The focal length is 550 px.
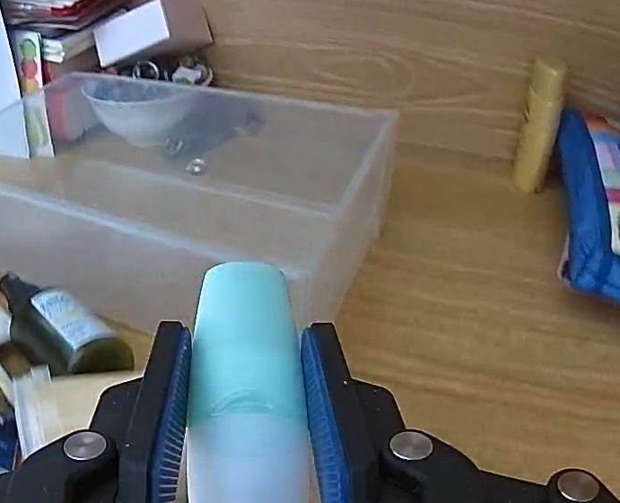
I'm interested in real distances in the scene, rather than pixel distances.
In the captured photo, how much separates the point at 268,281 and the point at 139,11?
0.339 m

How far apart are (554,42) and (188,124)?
0.942ft

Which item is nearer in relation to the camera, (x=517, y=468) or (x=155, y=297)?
(x=517, y=468)

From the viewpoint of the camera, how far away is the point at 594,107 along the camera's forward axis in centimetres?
39.7

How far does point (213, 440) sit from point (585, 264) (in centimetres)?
23.8

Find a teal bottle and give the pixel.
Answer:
[248,408]

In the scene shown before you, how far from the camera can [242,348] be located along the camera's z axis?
113 mm

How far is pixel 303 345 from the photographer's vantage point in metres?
0.119

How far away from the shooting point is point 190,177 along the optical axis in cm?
40.4

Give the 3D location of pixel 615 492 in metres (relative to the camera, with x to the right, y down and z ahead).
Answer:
(0.144, 0.112, 0.211)

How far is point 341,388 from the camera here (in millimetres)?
97

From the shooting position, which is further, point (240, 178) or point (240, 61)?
point (240, 61)

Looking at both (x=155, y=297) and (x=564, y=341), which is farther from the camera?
(x=564, y=341)

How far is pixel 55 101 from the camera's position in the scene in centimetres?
38.7

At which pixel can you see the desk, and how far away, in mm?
(519,372), 271 mm

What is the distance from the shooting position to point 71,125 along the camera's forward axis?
1.376 ft

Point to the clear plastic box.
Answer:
[161,229]

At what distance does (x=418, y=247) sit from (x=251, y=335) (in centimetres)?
25.2

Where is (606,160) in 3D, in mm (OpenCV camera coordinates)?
(191, -53, 315)

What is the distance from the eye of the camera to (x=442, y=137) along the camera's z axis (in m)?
0.453
